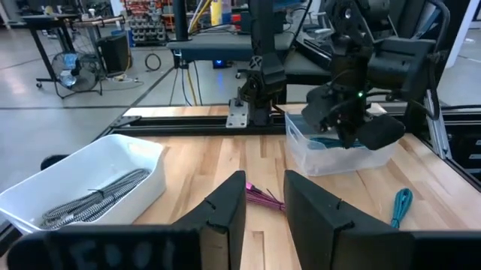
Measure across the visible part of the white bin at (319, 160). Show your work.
Actual size ≈ 18.6 cm
Edges: (286, 136), (377, 166)
Size in the image = √((377 − 286)² + (166 − 136)²) = 96 px
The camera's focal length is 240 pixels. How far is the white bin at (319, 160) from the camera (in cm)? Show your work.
Depth = focal length × actual size ÷ size in the image = 240 × 18.6 ÷ 96 = 46.5 cm
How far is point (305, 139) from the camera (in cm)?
42.7
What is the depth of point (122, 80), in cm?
362.8
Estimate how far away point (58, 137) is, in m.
2.256
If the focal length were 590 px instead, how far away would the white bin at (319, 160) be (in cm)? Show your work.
Depth = focal length × actual size ÷ size in the image = 590 × 18.6 ÷ 96 = 114.3 cm
